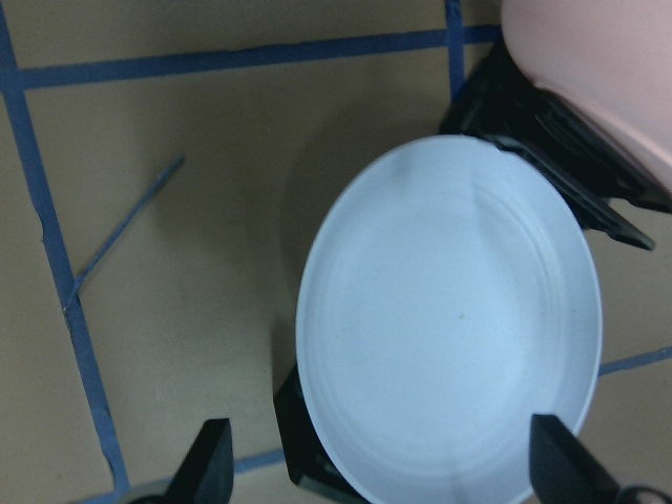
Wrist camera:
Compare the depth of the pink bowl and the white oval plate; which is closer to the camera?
The pink bowl.

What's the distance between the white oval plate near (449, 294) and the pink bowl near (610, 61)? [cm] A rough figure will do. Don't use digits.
Thirteen centimetres.

